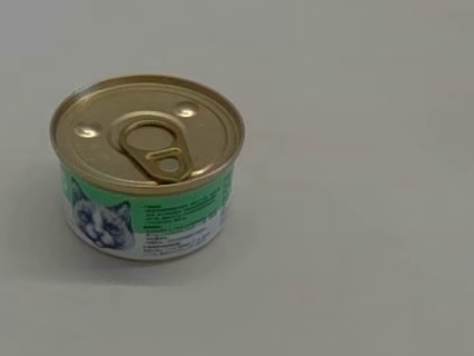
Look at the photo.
(1) How wide should I open the fingers to get around the small tin?
Solution: 0.054 meters
